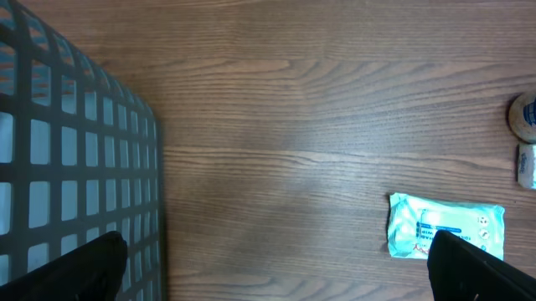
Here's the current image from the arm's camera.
Operator: Determine if the end effector, advanced 0.38 metres along its pointing direction, would still be short of the wipes pack at 421,216. Answer yes or no.
Robot: no
Operator: The wipes pack at 421,216 on the left side of the tool? Answer yes or no.
Robot: no
